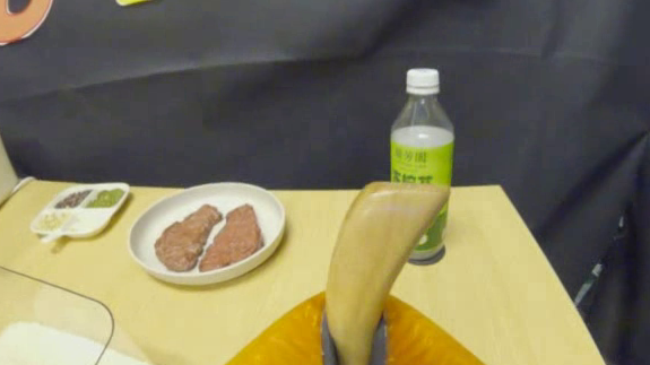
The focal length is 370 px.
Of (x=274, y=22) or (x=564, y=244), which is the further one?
(x=564, y=244)

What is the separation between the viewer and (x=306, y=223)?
0.47 m

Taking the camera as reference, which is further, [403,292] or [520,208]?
[520,208]

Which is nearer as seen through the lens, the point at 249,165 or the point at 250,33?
the point at 250,33

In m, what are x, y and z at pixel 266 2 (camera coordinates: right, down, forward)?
(-0.112, -0.364, 0.576)

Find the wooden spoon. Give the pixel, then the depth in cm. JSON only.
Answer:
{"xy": [371, 250], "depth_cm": 10.5}

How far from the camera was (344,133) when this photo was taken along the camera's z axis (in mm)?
686

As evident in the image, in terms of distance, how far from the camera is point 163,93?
64.8 cm

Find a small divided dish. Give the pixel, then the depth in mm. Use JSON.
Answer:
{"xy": [80, 208], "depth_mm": 487}

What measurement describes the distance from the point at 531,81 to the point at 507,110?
0.264 feet

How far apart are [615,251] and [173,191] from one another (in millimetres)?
1002

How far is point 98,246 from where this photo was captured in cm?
42.0

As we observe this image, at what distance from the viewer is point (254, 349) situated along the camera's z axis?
0.332 feet

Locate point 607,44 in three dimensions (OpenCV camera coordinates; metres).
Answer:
(0.549, -0.293, 0.496)

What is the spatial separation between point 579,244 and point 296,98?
752 millimetres

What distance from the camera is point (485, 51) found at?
571 mm

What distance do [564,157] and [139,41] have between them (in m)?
0.90

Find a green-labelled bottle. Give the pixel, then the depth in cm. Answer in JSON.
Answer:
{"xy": [422, 157], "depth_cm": 32.3}

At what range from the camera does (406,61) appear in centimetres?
60.8

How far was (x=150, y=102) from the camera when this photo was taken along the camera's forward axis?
655 mm
